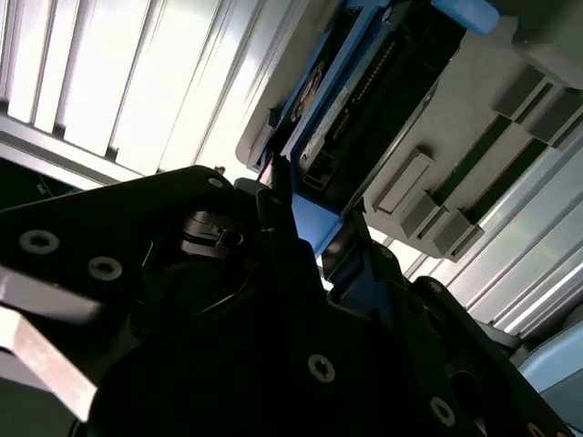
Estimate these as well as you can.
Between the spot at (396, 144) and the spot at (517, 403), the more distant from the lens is the spot at (396, 144).
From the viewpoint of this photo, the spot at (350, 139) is 0.12 m away.
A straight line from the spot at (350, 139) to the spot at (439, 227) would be 0.21 m long.
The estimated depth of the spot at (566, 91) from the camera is 0.25 m.
